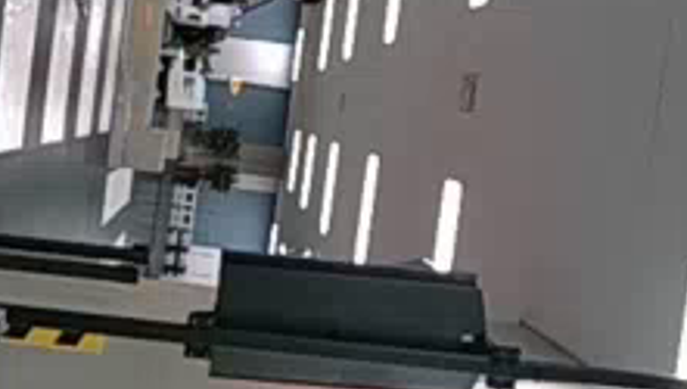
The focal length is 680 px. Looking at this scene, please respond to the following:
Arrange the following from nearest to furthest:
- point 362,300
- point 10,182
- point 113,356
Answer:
point 362,300
point 113,356
point 10,182

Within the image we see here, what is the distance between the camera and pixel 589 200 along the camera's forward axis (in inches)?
114.87

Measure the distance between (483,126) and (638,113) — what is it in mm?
1439

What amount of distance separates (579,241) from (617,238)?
0.834ft

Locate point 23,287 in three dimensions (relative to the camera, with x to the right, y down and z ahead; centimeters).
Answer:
(-118.3, 35.1, 239.2)

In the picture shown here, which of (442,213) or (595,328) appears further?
(442,213)

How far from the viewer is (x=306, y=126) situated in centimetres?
1052.0

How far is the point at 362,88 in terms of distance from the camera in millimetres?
7310

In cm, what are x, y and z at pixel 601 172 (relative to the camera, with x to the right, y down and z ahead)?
(100.7, -9.6, 283.6)

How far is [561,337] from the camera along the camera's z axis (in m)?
3.024

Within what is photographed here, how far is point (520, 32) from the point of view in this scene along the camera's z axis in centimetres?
366.0

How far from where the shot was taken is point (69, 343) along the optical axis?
89.28 inches

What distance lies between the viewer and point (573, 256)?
9.804 feet

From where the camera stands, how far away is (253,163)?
433.08 inches

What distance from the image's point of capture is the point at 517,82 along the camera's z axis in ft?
11.928

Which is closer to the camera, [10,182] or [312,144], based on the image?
[10,182]

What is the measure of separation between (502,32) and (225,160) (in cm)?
734.5

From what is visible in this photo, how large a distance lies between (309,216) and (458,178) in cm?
502.3

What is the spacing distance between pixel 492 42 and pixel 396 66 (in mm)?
2106

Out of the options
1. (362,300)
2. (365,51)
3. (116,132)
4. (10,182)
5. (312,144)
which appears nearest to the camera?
(362,300)

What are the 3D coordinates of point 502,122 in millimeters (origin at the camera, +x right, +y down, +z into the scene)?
(845, -398, 3791)

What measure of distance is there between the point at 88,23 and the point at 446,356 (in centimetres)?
384.2

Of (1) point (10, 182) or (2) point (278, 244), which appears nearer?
(1) point (10, 182)
